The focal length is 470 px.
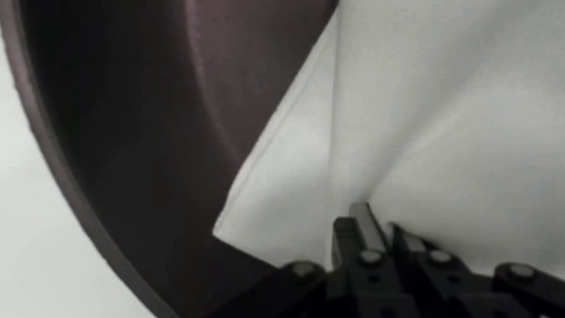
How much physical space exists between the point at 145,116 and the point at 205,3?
4.9cm

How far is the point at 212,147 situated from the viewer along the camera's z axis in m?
0.200

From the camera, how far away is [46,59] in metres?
0.155

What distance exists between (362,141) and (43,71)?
108 millimetres

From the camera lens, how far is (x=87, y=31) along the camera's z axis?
0.548ft

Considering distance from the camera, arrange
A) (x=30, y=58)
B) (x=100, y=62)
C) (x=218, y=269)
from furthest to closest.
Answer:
(x=218, y=269) > (x=100, y=62) > (x=30, y=58)

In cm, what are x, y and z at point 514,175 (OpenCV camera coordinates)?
(7.7, 0.6, 15.7)

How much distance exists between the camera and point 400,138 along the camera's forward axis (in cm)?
16.7

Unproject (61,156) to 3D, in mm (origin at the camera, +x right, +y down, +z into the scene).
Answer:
(-73, -1, 157)

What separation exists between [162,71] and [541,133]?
0.454 feet

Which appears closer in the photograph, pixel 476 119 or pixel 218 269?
pixel 476 119

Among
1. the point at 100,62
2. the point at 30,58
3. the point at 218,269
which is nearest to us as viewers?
the point at 30,58

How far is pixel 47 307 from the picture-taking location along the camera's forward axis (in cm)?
23.0

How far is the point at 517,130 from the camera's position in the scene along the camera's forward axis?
0.157 m

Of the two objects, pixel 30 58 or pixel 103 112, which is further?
pixel 103 112

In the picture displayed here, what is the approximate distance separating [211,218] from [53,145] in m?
0.070

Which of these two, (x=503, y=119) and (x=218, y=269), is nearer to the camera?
(x=503, y=119)

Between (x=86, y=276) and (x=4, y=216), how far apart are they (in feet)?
0.148

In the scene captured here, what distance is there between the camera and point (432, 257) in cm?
12.9

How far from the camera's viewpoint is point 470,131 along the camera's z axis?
0.528ft

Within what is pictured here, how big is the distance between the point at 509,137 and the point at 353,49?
0.196 feet

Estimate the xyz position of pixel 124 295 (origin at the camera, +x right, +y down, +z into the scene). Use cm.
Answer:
(-7.6, 6.6, 22.5)

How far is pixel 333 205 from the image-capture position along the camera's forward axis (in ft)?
0.587
